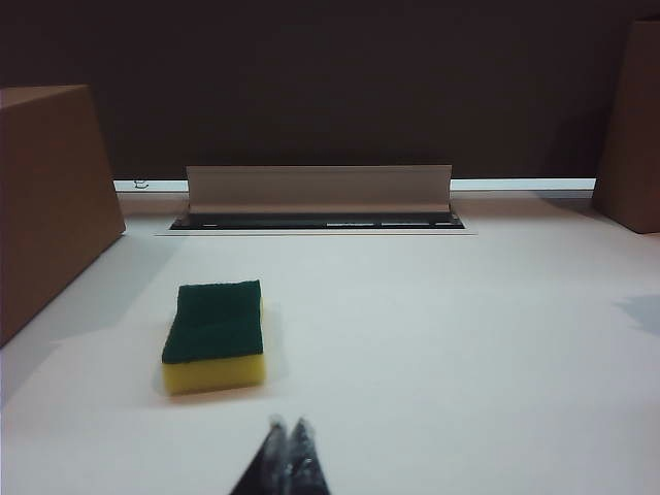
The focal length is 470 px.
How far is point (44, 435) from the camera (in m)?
0.301
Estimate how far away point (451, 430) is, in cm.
30.4
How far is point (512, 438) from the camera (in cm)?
29.8
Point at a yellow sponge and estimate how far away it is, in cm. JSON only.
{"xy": [216, 335], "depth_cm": 34.7}
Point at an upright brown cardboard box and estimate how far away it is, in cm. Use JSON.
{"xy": [52, 197], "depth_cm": 44.0}
